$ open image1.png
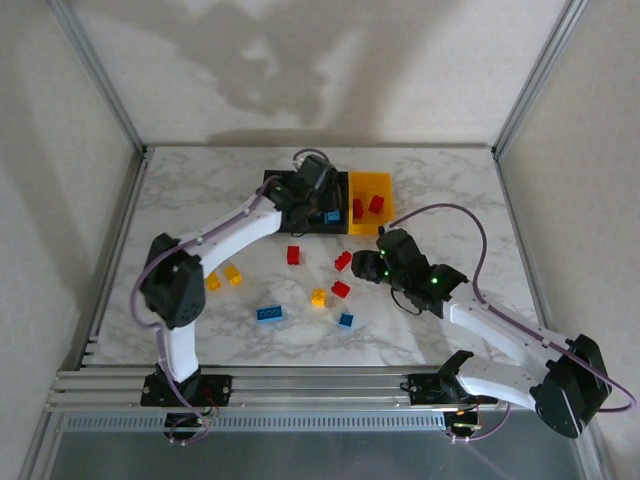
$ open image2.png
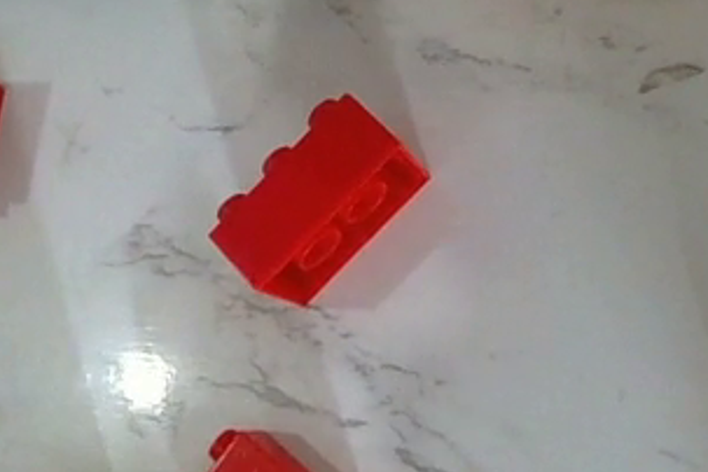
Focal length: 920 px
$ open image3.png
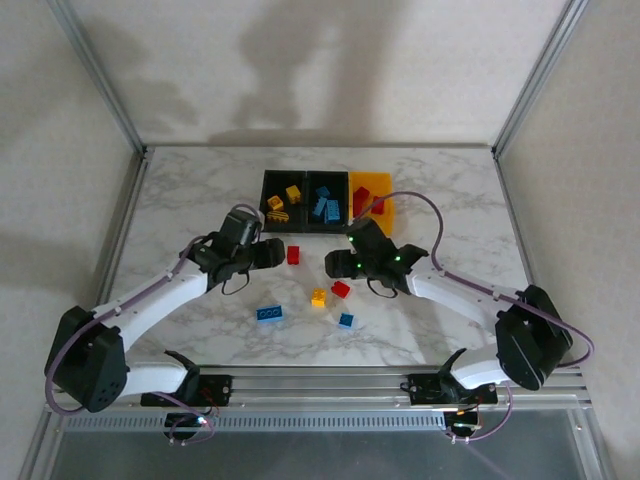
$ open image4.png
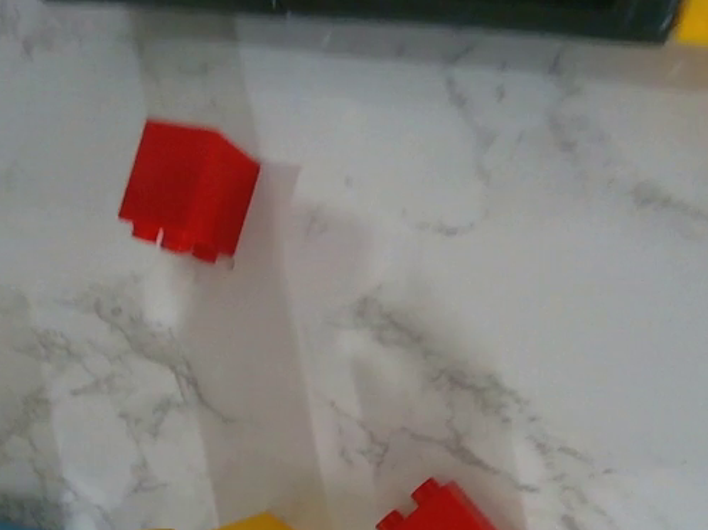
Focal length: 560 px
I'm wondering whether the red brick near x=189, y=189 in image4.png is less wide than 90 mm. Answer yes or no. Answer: Yes.
